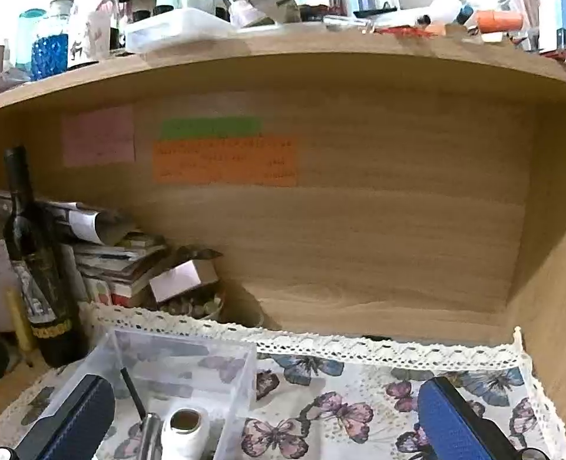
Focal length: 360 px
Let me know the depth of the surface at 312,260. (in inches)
19.3 in
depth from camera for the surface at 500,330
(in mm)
447 mm
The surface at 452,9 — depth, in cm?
21.1 cm
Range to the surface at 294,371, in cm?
39.8 cm
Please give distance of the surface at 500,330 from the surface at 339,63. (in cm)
42.5 cm
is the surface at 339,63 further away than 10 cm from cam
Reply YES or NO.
YES
